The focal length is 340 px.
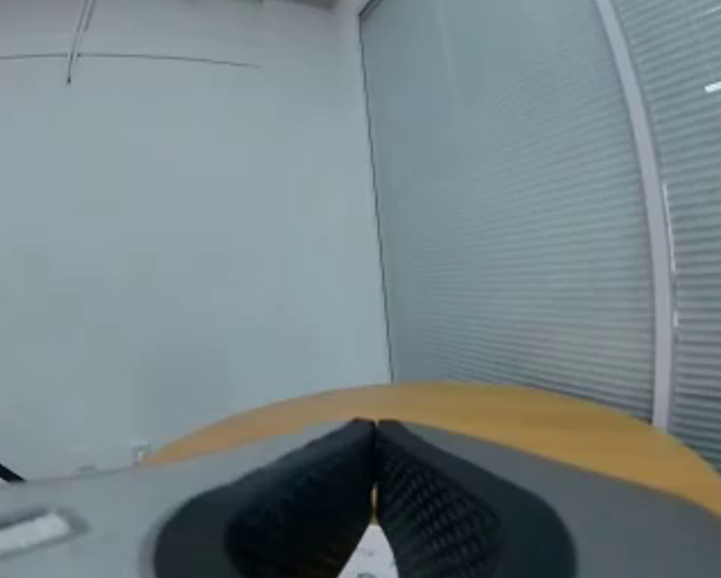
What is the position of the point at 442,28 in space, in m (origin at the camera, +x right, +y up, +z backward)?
(0.292, 0.941, -1.019)

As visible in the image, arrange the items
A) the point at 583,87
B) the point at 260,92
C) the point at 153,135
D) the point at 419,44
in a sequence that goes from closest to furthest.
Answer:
1. the point at 583,87
2. the point at 419,44
3. the point at 153,135
4. the point at 260,92

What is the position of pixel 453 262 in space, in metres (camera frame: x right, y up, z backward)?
(0.318, 0.087, -1.143)

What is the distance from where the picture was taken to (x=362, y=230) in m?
1.616

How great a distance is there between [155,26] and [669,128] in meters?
2.114

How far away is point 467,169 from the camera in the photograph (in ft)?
3.380

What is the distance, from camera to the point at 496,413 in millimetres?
719

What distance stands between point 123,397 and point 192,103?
1354 mm

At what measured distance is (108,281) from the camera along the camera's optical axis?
127.7 cm

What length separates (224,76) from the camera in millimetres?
1465

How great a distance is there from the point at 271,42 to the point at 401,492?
2079mm

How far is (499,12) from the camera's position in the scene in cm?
79.9

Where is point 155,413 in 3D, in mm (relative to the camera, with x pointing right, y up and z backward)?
(-882, -549, -1356)

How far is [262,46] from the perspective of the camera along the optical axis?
1.542 m

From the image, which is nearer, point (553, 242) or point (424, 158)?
point (553, 242)

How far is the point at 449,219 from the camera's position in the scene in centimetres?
113.7

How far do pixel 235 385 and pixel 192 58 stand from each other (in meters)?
1.589

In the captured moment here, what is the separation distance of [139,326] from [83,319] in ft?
0.811

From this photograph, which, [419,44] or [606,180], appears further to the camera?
[419,44]

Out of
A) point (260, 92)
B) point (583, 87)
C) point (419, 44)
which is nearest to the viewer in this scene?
point (583, 87)

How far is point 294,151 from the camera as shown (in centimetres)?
161.0

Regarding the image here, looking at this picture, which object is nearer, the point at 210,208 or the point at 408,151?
the point at 408,151

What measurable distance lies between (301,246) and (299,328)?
1.266ft
